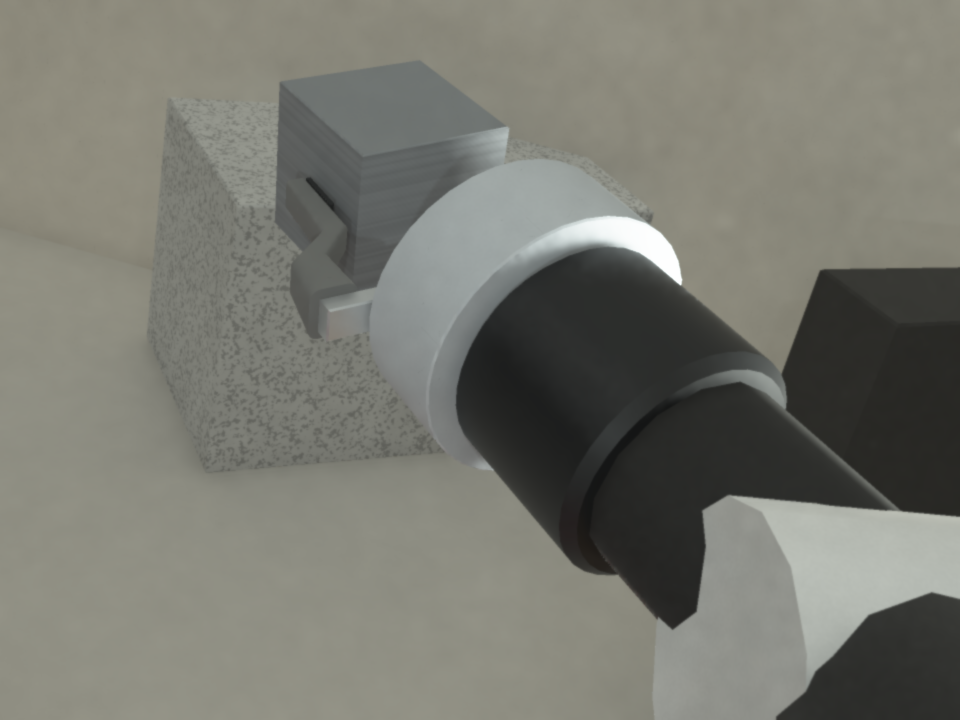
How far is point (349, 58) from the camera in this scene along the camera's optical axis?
8.892 feet

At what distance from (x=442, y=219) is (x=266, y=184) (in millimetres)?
1945

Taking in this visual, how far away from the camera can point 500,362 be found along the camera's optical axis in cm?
30.3

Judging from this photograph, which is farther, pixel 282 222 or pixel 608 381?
pixel 282 222

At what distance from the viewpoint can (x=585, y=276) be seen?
0.305 metres

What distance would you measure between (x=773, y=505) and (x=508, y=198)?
0.112 m

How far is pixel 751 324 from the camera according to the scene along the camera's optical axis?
2.797 m

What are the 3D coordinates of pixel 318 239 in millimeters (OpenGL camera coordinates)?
(-46, 34, -355)

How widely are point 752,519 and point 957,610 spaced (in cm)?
4.0

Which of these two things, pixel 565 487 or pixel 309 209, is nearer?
pixel 565 487

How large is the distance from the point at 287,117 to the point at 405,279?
3.78 inches

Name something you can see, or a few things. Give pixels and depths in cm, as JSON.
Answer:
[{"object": "block", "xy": [379, 153], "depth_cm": 35.9}]

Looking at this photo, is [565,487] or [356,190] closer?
[565,487]

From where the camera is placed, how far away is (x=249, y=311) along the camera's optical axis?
2.226m

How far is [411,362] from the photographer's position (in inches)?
12.64

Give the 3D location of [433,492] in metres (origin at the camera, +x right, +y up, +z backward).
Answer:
(-0.092, -0.262, -2.472)

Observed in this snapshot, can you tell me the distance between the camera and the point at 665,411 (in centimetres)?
28.0

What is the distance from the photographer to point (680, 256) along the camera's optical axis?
9.054 ft
